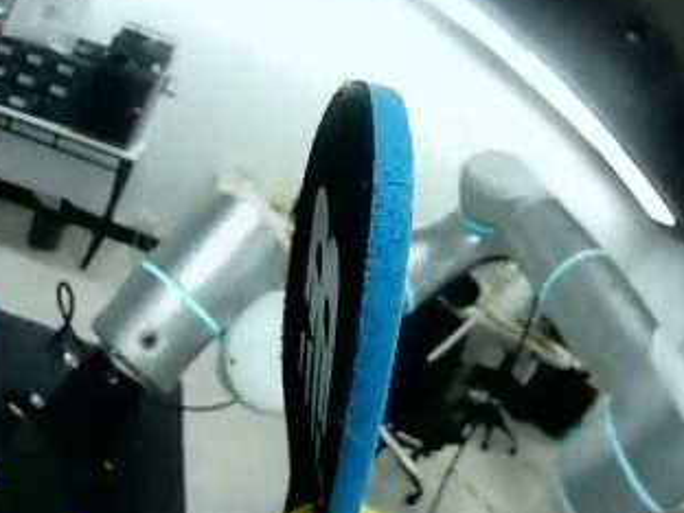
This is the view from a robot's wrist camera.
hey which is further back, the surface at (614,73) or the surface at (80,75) The surface at (614,73)
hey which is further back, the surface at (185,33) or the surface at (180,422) The surface at (185,33)
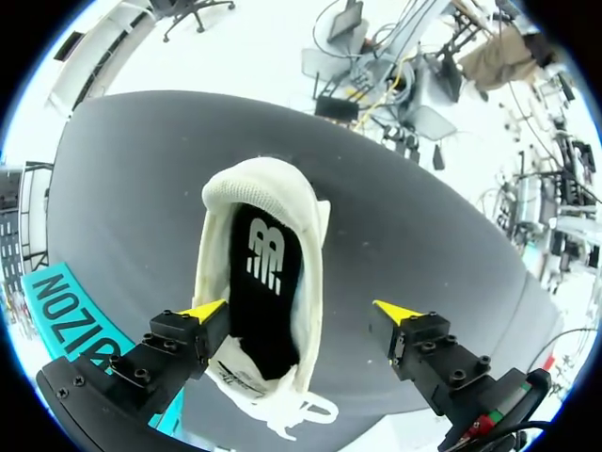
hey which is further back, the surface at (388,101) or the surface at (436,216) The surface at (388,101)
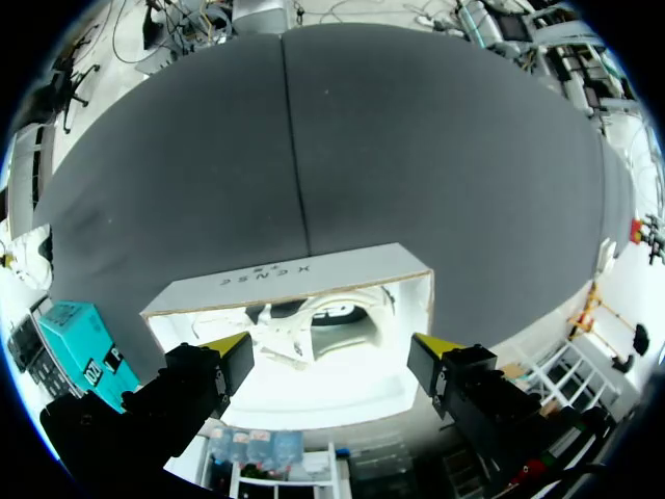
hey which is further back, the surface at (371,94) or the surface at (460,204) The surface at (460,204)
